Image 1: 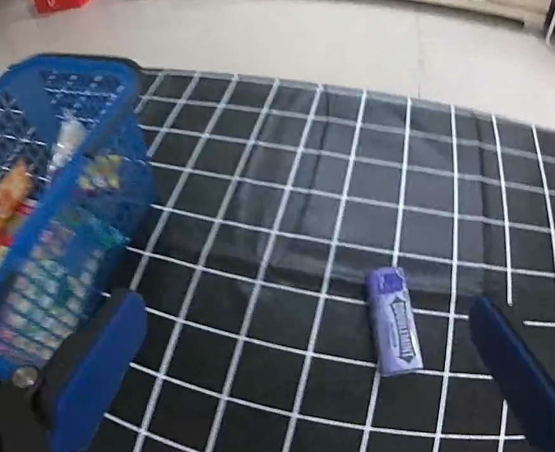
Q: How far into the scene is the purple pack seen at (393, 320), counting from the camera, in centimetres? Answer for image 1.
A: 26.0
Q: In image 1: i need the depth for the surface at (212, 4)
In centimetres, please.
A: 142.0
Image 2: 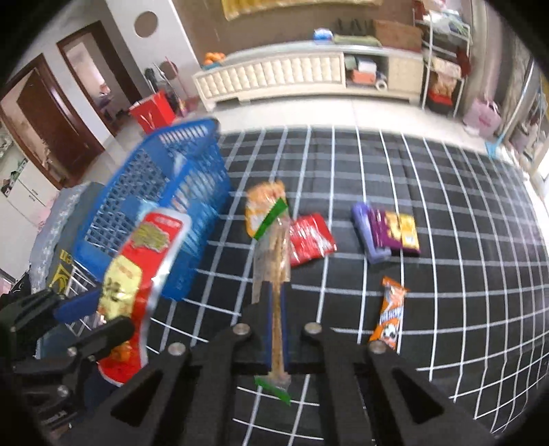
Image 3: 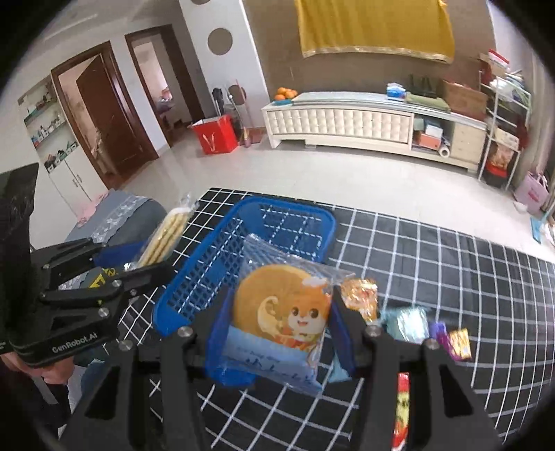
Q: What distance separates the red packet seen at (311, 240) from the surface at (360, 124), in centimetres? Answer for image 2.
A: 113.5
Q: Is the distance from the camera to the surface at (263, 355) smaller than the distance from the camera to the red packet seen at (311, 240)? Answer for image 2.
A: Yep
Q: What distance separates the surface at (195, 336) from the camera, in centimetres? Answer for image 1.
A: 28.7
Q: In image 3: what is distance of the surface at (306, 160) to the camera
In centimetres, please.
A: 151.6
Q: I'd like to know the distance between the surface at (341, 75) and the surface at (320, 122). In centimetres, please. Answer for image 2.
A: 46.6
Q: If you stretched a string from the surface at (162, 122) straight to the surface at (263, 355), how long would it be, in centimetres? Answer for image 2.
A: 218.2
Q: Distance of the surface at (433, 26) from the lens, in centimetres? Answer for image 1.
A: 123.5
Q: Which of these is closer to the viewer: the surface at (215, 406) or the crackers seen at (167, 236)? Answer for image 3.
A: crackers seen at (167, 236)
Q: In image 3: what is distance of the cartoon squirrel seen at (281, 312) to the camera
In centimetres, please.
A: 9.9
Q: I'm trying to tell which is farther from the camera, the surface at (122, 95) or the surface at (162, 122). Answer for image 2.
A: surface at (122, 95)
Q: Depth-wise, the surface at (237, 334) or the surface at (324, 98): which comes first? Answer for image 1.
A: surface at (237, 334)
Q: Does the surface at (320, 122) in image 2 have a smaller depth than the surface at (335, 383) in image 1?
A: Nope
